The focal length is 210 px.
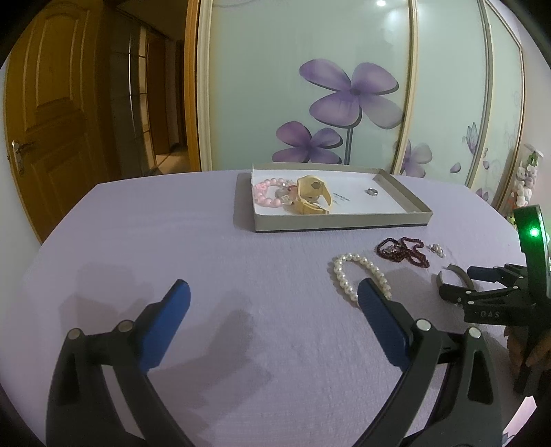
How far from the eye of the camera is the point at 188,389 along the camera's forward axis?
112 mm

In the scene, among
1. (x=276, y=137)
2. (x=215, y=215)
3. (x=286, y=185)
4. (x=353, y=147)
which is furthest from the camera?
(x=353, y=147)

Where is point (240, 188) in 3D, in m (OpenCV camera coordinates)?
(-0.061, -0.064, 0.369)

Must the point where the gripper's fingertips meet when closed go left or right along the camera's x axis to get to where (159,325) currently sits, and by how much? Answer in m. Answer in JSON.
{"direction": "left", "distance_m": 0.047}

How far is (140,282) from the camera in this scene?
0.621 feet

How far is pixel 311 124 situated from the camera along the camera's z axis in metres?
0.710

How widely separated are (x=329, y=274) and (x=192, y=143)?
66.2 centimetres

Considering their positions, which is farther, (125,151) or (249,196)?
(125,151)

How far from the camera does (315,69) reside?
0.582 meters

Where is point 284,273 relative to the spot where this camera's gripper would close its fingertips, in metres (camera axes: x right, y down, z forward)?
(0.011, 0.016, 0.085)

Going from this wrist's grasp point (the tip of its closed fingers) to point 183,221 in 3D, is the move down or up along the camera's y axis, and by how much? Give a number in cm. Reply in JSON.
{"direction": "up", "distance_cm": 3.9}

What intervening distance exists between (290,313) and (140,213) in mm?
278

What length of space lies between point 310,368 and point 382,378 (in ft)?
0.204

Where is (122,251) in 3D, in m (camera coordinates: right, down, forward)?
(-0.199, 0.035, 0.224)

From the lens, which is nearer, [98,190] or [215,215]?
[215,215]

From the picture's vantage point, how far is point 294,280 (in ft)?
0.683

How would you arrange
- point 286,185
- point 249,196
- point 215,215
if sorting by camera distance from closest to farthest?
1. point 215,215
2. point 249,196
3. point 286,185

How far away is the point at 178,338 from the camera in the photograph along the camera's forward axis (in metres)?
0.147

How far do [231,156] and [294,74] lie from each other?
1.245 feet

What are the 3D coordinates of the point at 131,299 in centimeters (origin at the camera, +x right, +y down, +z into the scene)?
(-14.7, 7.7, 17.0)

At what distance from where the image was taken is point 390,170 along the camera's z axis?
0.858 metres

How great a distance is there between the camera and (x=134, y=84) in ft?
5.093

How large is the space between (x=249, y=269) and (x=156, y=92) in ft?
10.711

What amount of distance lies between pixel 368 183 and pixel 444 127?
0.886m

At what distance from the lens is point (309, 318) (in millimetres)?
173

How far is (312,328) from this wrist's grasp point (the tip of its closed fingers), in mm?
72

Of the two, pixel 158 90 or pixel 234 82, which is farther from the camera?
pixel 158 90
